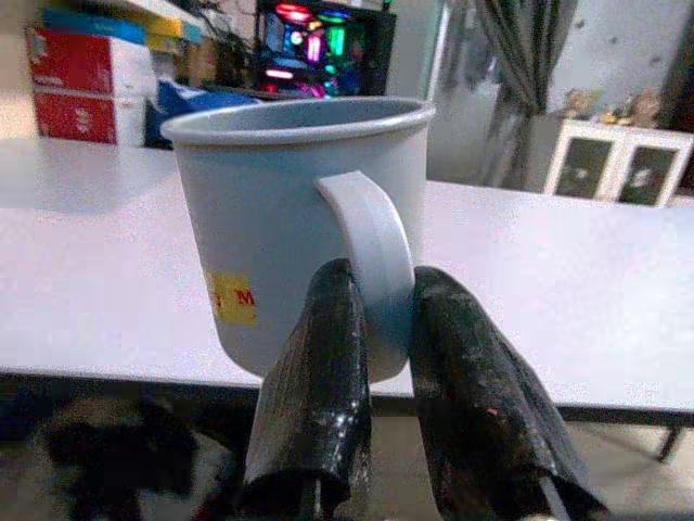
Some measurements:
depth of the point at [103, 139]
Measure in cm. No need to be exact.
84 cm
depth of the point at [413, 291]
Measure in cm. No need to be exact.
9 cm
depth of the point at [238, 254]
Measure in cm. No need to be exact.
12 cm
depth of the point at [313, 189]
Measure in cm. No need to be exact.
11 cm
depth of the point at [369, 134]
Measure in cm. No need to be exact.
11 cm
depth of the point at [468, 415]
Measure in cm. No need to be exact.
6 cm
